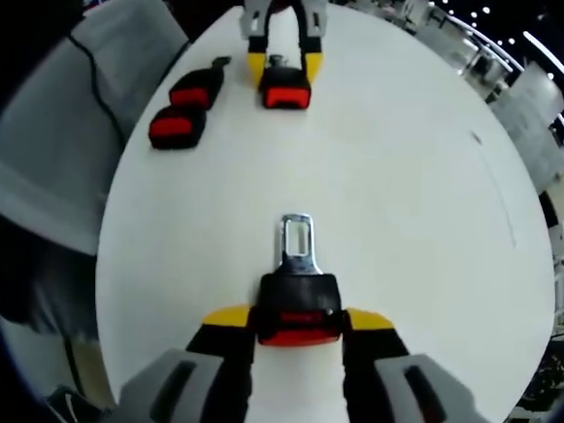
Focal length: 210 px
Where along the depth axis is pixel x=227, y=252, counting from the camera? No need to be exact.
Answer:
~14 centimeters
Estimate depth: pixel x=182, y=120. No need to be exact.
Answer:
~15 centimeters
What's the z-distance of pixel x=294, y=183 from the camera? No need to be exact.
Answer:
~17 centimeters
